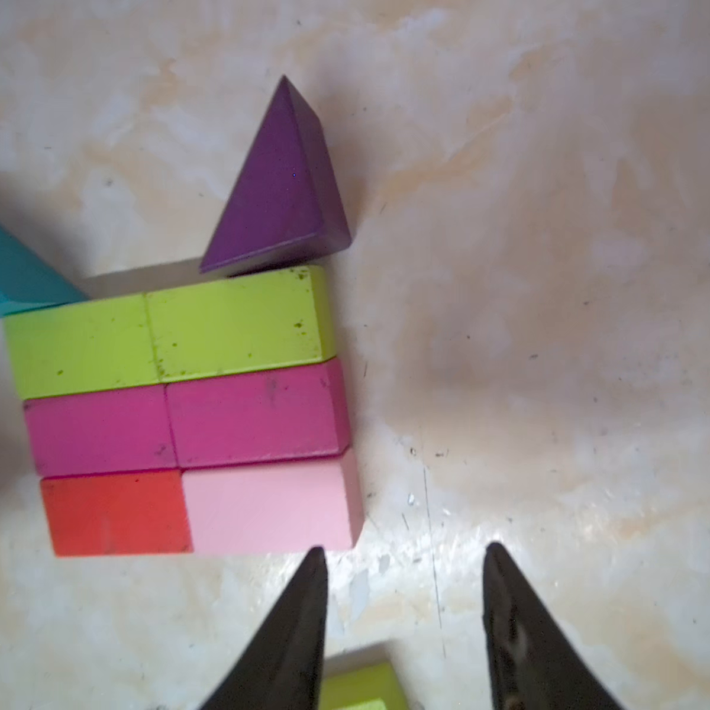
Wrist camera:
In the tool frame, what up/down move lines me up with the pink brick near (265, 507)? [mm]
For the arm to point straight at the pink brick near (265, 507), its up/down shift in the gripper's own frame is 21 millimetres down.
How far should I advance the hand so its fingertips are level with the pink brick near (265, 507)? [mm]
Along the tool axis, the pink brick near (265, 507) sits beyond the tool tip by 39 millimetres.
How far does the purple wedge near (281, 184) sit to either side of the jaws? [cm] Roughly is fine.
Lining my fingers up with the purple wedge near (281, 184) takes a sideways move of 3 centimetres to the left.
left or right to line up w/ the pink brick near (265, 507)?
Measured against the claw, the pink brick near (265, 507) lies left.
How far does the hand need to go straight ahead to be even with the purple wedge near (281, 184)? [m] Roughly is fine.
Moving straight along its axis, the tool tip reaches the level of the purple wedge near (281, 184) after 0.06 metres.
